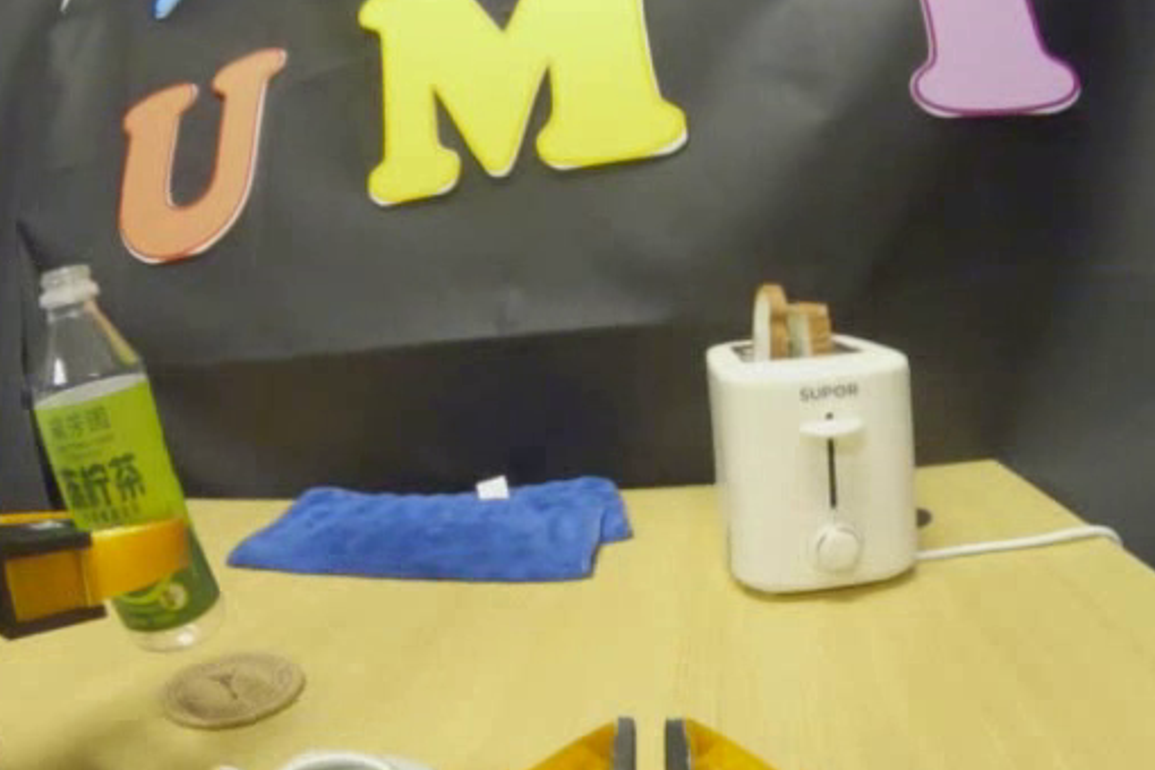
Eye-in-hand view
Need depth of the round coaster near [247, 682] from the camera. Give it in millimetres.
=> 337
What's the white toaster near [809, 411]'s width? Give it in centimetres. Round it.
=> 12
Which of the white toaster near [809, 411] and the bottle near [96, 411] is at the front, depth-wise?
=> bottle
